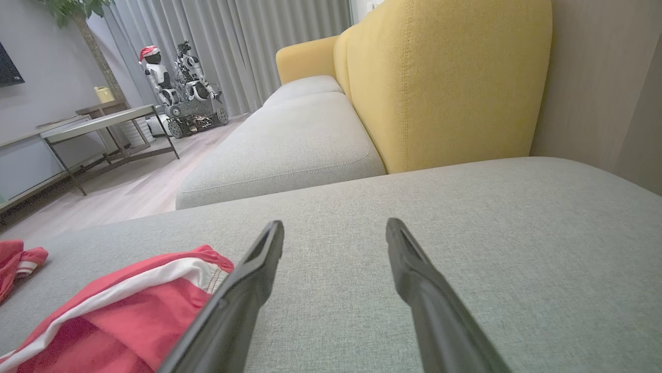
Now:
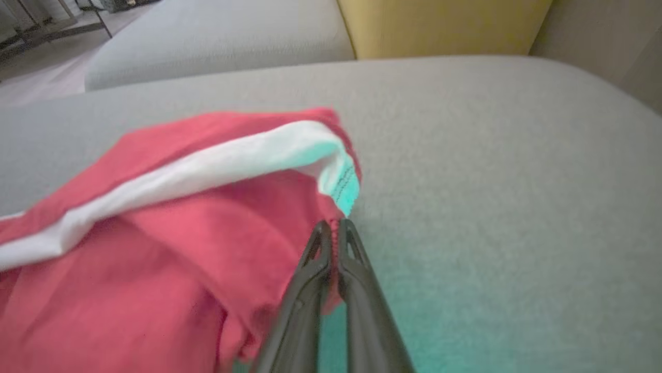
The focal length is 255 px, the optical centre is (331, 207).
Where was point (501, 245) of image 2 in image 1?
[533, 309]
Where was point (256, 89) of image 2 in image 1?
[324, 203]
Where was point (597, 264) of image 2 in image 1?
[611, 318]
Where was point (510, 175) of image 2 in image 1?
[530, 256]
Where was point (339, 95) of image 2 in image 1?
[387, 204]
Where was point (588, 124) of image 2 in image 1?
[587, 210]
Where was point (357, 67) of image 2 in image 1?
[393, 180]
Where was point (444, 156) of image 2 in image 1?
[476, 245]
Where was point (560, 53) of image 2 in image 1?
[557, 148]
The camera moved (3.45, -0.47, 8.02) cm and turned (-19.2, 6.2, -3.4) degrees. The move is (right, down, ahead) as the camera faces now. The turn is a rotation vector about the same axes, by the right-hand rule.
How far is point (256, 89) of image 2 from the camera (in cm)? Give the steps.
Match in image 1: (324, 203)
Lens distortion: small
With the camera's turn undone = (324, 203) rotated by (19.2, -6.2, 3.4) degrees = (298, 112)
Disparity in x = 298 − 256 = 42 px
Pixels from centre = 298 − 331 = -33 px
Depth = (focal length × move right − pixels from centre × move ahead) ÷ disparity = (255 × 3.45 − (-33) × 8.02) ÷ 42 = (879.75 − (-264.66)) ÷ 42 = 1144.41 ÷ 42 = 27.2 cm
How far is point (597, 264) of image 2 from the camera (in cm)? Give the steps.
Match in image 1: (611, 318)
Lens distortion: too large to triangulate
Depth ≈ 13.3 cm
